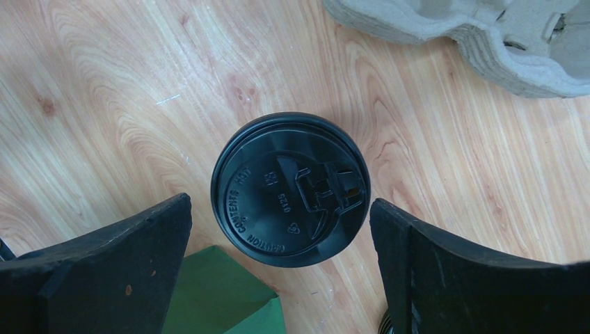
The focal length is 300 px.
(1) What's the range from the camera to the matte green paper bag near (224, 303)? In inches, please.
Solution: 8.4
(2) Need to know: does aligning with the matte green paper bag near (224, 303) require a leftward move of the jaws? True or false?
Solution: True.
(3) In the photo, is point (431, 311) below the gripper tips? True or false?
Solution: True.
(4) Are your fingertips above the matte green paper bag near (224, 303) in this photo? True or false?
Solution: True.
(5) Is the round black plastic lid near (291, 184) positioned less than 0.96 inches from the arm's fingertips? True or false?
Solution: True.
